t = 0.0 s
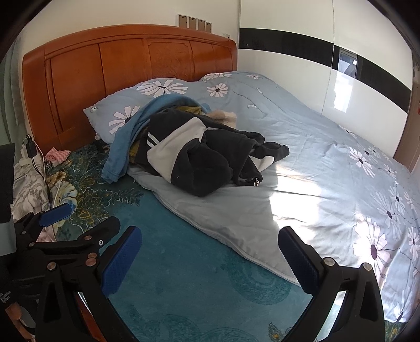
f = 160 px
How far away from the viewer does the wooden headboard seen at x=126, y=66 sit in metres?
0.581
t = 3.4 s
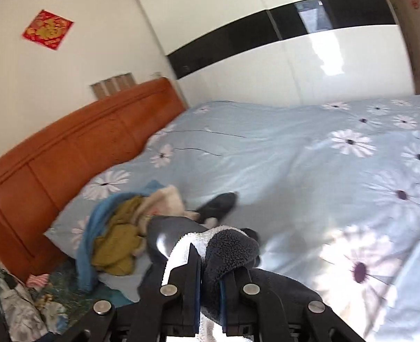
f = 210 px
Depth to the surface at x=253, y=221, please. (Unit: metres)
0.575
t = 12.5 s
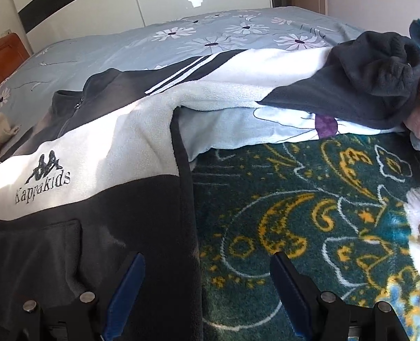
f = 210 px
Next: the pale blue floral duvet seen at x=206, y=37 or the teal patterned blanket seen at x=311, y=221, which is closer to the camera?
teal patterned blanket
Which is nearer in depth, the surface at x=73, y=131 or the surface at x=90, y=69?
surface at x=73, y=131
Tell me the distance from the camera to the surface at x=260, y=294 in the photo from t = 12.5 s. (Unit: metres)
0.117
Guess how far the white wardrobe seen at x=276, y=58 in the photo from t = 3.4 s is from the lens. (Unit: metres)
1.461
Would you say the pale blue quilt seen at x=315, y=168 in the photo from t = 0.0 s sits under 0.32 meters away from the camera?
Nope.
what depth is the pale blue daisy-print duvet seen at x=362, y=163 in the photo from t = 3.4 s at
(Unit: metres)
0.569
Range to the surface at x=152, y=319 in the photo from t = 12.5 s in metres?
0.107
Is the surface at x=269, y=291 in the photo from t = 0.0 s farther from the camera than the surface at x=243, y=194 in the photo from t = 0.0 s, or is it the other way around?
surface at x=243, y=194 in the photo from t = 0.0 s
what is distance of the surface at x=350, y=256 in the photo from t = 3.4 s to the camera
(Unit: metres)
0.332
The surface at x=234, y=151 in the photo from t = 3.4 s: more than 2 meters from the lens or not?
Nope.
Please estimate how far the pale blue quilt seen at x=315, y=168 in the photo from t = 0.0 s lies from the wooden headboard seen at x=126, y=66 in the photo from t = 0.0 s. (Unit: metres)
0.969
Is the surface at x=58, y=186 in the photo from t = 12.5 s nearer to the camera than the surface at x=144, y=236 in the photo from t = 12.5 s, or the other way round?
surface at x=144, y=236 in the photo from t = 12.5 s
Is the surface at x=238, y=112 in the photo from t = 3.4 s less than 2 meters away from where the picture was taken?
Yep.
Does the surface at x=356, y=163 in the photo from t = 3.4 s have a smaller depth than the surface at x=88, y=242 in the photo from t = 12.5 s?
Nope.
